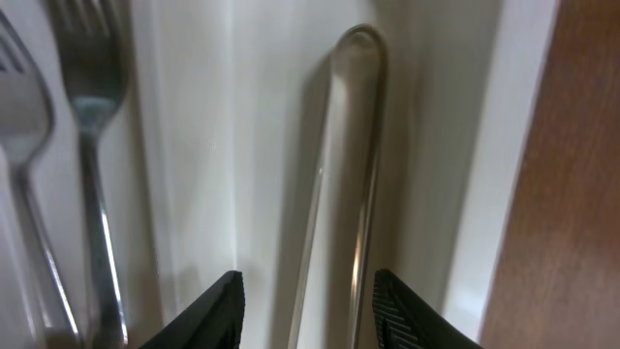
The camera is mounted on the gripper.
Does moving the fork located at (x=82, y=17) to the image centre require decreasing its x-coordinate?
(A) yes
(B) no
(B) no
With the least rotation, the arm should get the slim shiny metal utensil located at (x=26, y=119) off the edge of the image. Should the camera yaw left or right?
(A) right
(B) left
(A) right
